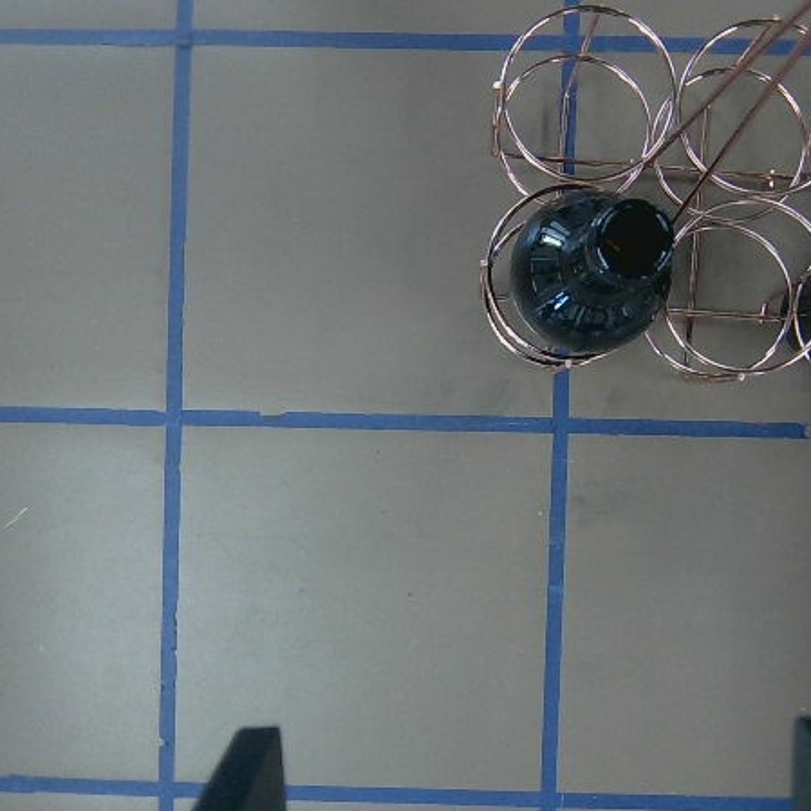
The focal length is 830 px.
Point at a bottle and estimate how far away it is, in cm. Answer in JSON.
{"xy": [593, 253], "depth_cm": 27.4}
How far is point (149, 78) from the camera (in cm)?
52.4
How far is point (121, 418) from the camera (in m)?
0.53
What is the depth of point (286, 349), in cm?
52.8
